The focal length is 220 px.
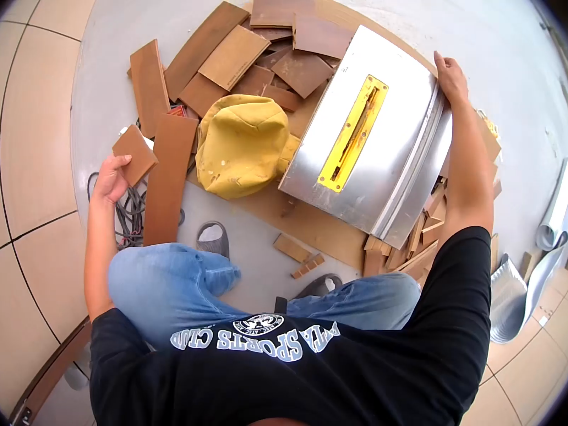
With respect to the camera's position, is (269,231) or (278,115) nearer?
(278,115)

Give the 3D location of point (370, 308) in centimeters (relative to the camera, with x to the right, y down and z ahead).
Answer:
(18.9, 20.4, 41.6)

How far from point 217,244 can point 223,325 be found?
1.360 feet

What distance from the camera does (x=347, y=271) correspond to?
30.37 inches

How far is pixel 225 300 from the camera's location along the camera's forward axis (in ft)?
2.571

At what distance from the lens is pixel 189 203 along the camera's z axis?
27.54 inches

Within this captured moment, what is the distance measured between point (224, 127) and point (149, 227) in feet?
1.364

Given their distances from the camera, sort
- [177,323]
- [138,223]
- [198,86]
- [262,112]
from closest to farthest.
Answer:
[177,323], [262,112], [198,86], [138,223]

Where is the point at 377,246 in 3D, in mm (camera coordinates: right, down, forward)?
(333, 116, 723)

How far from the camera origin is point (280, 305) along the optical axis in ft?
1.612

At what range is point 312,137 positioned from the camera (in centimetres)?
37.4

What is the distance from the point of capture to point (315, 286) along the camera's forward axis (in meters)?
0.765

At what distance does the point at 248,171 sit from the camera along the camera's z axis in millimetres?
520

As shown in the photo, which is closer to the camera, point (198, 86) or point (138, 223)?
point (198, 86)

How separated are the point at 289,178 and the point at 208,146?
0.922 feet

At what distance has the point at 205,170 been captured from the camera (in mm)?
563

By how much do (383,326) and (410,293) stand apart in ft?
0.295

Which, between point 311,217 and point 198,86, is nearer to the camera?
point 198,86

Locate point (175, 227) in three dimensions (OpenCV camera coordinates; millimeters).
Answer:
(-360, 46, 666)

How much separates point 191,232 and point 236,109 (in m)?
0.455

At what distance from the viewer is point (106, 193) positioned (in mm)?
345

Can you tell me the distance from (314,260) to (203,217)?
0.404 meters

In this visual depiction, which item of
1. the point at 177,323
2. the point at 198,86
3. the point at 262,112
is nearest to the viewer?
the point at 177,323
